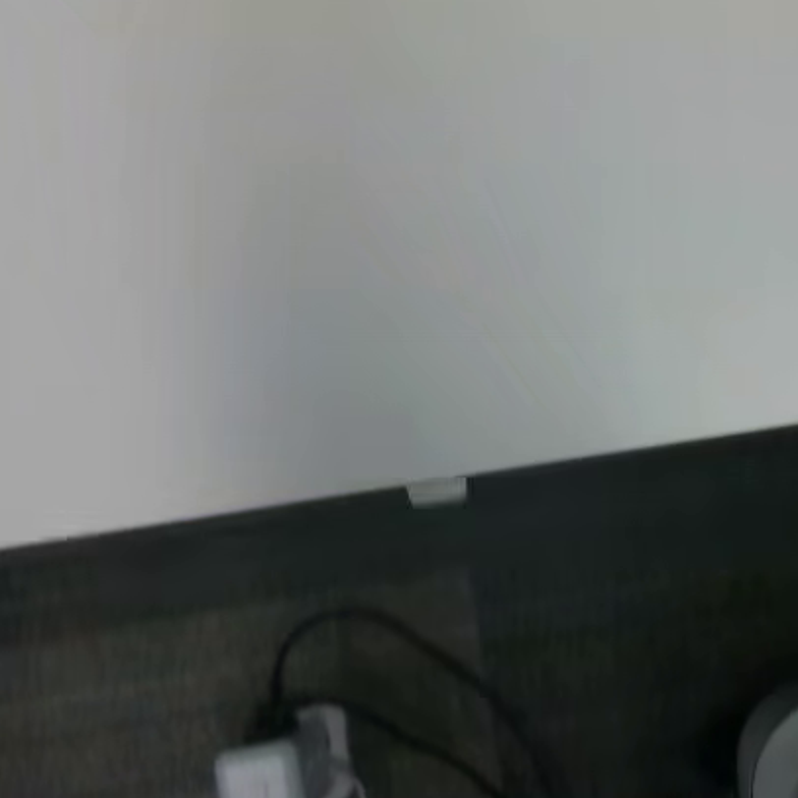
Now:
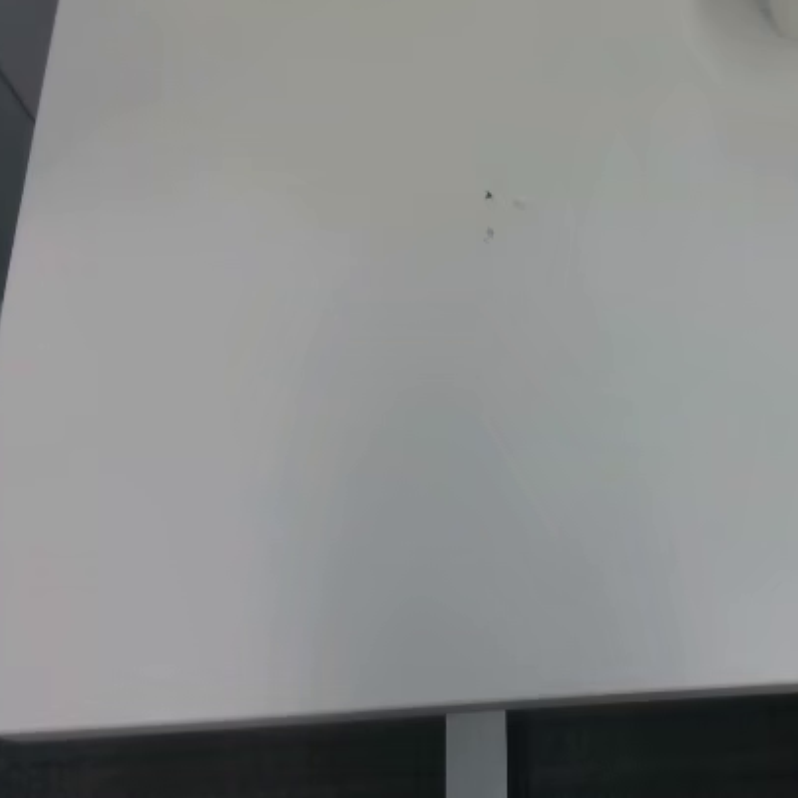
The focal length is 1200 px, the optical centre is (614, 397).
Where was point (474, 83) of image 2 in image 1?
out of view
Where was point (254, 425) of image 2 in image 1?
[128, 205]
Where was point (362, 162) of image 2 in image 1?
out of view
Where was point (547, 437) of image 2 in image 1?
[452, 193]
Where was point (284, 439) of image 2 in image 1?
[164, 218]
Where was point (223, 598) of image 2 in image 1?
[138, 398]
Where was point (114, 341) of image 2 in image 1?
out of view
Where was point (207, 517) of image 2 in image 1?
[101, 314]
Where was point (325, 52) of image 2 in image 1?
out of view
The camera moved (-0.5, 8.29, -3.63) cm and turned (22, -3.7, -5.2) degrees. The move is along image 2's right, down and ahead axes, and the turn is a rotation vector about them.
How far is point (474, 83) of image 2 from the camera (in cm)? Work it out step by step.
Match in image 1: out of view, so can't triangulate
Depth ≈ 59.5 cm
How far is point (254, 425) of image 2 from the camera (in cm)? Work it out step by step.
Match in image 1: (128, 205)
Lens distortion: small
With the camera's turn undone = (128, 205) rotated by (-22, 3.7, 5.2) degrees = (212, 631)
Disparity in y = 631 - 425 = 206 px
Pixels from centre = 631 - 397 = 234 px
Depth = (focal length * move down - pixels from centre * move ahead) / disparity = (1200 * 8.29 - 234 * (-3.63)) / 206 = (9948 - (-849.42)) / 206 = 10797.42 / 206 = 52.4 cm
